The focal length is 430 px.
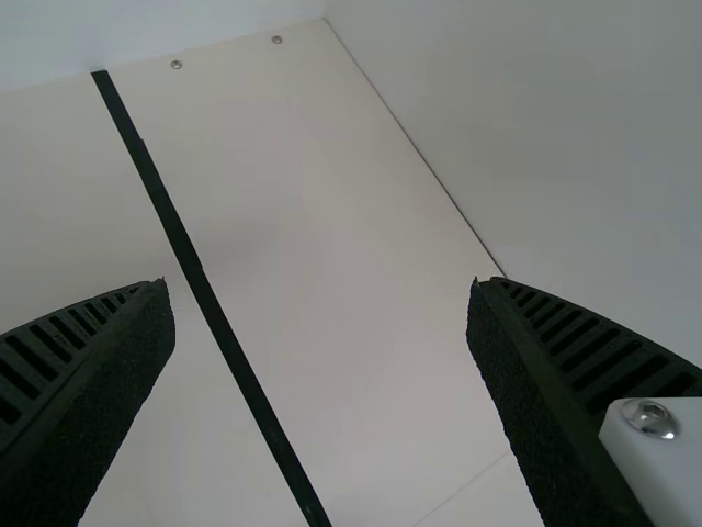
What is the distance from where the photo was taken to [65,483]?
0.068 m

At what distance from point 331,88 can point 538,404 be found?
565mm

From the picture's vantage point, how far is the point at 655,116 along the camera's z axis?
303mm

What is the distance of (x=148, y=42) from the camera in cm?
52.1

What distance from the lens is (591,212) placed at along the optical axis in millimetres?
378

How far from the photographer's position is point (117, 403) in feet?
0.281

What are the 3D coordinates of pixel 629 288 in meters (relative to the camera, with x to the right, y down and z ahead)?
(0.244, 0.022, 0.376)

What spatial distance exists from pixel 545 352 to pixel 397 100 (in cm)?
52.4

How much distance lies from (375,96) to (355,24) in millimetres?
94

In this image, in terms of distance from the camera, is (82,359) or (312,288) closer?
(82,359)

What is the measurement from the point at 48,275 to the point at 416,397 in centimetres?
38.1

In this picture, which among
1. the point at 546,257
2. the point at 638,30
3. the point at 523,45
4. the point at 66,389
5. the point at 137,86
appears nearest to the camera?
the point at 66,389

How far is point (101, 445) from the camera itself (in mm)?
79

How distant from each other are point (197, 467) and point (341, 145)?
38.5cm

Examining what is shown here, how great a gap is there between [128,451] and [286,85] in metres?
0.453

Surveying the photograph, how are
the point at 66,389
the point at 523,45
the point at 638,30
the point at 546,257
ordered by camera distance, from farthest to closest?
the point at 546,257 > the point at 523,45 > the point at 638,30 > the point at 66,389

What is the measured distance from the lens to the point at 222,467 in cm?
37.9

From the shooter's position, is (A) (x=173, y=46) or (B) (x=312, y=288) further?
(A) (x=173, y=46)

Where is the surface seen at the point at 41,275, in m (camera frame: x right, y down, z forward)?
(-0.302, 0.012, 0.415)

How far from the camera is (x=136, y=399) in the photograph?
3.70 inches

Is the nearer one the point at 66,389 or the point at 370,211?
the point at 66,389

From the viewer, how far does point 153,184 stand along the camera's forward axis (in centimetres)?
47.2

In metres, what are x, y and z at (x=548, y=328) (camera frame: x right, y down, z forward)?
(0.041, 0.014, 0.089)
